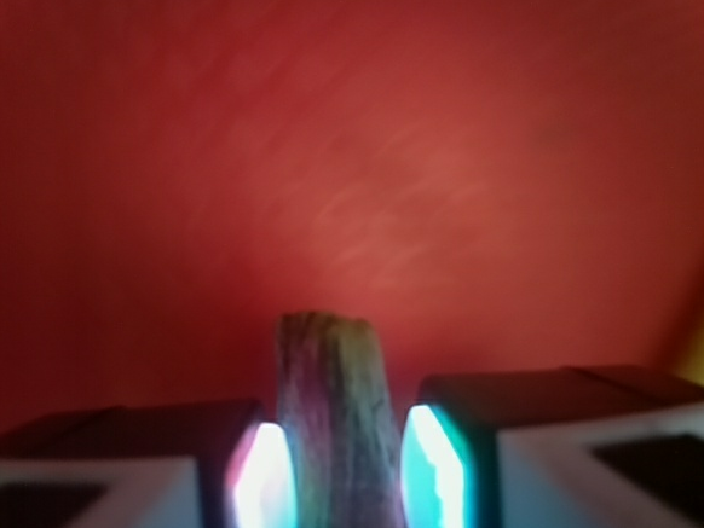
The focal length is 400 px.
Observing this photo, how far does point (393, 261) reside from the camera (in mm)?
86

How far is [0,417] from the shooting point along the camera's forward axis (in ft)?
0.258

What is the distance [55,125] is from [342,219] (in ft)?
0.204

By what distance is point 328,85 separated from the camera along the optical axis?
8.2 centimetres

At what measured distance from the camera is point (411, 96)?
0.085 metres

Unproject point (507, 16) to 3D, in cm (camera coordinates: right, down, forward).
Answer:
(3.5, -5.6, 8.7)

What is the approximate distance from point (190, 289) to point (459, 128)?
67 millimetres

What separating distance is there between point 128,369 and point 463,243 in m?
0.077

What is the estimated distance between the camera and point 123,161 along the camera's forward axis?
0.078 m

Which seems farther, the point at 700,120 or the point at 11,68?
the point at 700,120

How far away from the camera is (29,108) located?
2.98 inches

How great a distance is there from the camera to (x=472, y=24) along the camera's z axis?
0.281ft

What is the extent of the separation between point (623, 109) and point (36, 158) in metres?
0.131

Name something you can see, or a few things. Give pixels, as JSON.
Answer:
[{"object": "wood chip", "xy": [339, 428]}]

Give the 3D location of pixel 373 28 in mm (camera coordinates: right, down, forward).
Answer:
(4, -50, 83)

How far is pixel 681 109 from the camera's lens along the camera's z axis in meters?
0.094
